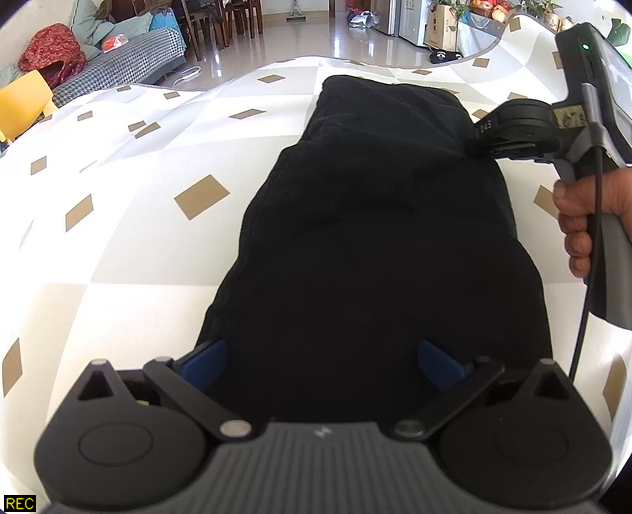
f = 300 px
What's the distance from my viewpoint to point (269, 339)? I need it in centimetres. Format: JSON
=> {"answer_cm": 14.3}
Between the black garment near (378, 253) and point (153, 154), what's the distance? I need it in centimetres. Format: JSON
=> {"answer_cm": 30.6}
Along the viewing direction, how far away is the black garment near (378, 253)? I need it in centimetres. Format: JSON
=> {"answer_cm": 16.9}
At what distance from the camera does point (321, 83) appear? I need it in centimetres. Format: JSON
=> {"answer_cm": 46.1}
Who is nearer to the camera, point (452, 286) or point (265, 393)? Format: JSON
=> {"answer": "point (265, 393)"}
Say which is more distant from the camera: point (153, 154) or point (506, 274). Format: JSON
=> {"answer": "point (153, 154)"}
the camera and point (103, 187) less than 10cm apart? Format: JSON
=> {"answer": false}
